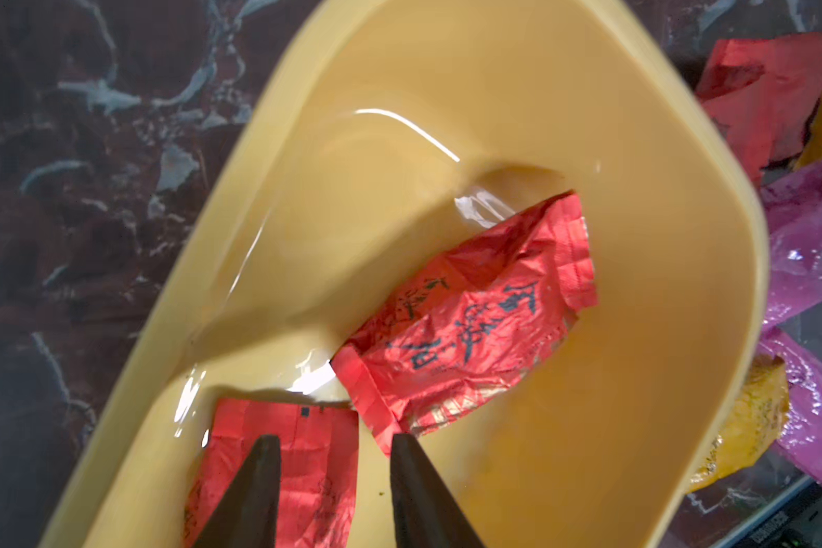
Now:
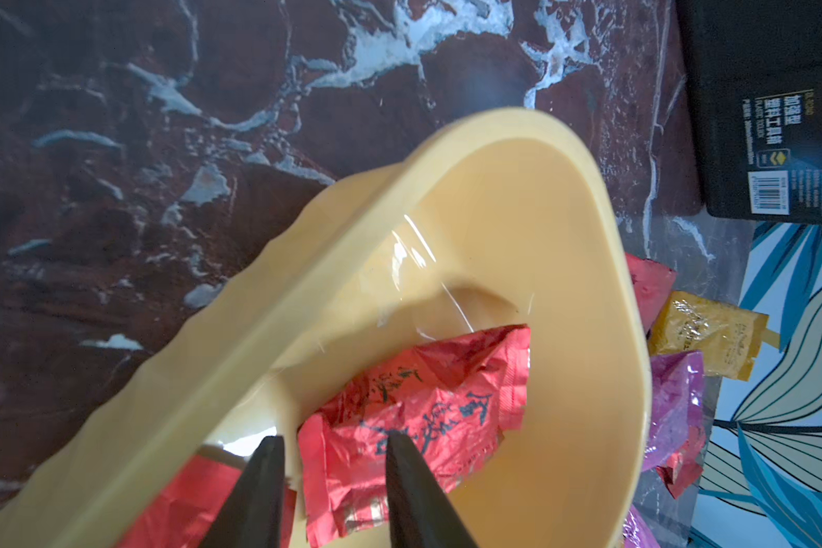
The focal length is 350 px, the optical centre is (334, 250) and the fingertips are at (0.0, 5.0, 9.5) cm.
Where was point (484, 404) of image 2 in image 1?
[530, 294]
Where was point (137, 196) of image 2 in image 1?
[118, 203]
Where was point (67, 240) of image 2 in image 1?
[80, 260]
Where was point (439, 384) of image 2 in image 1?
[468, 287]
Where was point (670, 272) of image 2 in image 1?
out of view
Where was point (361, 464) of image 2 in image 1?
[405, 379]
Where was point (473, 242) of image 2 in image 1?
[481, 120]
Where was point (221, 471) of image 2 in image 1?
[280, 409]
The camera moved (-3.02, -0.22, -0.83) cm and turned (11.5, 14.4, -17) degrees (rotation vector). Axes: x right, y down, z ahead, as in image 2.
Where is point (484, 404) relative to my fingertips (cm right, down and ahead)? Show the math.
Same point in image 1: (530, 294)
Lens distortion: small
Corrected for the turn = (530, 294) rotated by (-11.5, -14.4, 17) degrees = (406, 402)
Shift in x = 406 - 484 = -78 px
Pixels from centre = 406 - 334 = 72 px
Depth = (focal length * move right - pixels from centre * move ahead) / shift = (350 * (-3.02) - 72 * (-0.83)) / (-78) = (-1057 - (-59.76)) / (-78) = -997.24 / (-78) = 12.8 cm
Right of the camera ≈ 5.5 cm
Down from the camera ≈ 5.3 cm
From the fingertips = (right, down, depth) - fingertips = (5.5, 5.3, 12.8) - (0.0, 5.0, 9.5) = (5.5, 0.3, 3.3) cm
If I closed now, would that point be between the fingertips? no
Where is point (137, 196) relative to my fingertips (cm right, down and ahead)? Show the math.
Same point in image 1: (118, 203)
Lens distortion: small
Corrected for the turn = (118, 203) rotated by (-11.5, -14.4, 17) degrees = (0, 184)
Shift in x = 0 - 137 = -137 px
Pixels from centre = 0 - 334 = -334 px
Depth = (focal length * move right - pixels from centre * move ahead) / shift = (350 * (-3.02) - (-334) * (-0.83)) / (-137) = (-1057 - 277.22) / (-137) = -1334.22 / (-137) = 9.7 cm
Right of the camera = (x - centre x) * depth / focal length = (137 - 334) * 9.7 / 350 = -5.5 cm
Down from the camera = (y - centre y) * depth / focal length = (196 - 250) * 9.7 / 350 = -1.5 cm
From the fingertips = (right, down, depth) - fingertips = (-5.5, -1.5, 9.7) - (0.0, 5.0, 9.5) = (-5.5, -6.5, 0.2) cm
If I closed now, would that point be between the fingertips? no
